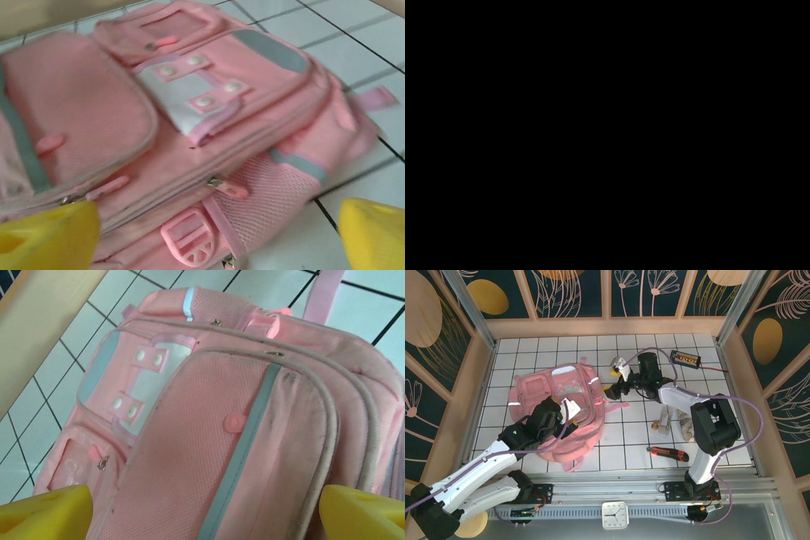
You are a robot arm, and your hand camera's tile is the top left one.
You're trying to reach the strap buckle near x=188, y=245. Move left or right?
left

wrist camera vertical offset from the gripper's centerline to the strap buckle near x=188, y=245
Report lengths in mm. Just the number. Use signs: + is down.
+97

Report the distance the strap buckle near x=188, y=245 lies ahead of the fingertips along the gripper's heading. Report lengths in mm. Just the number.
62

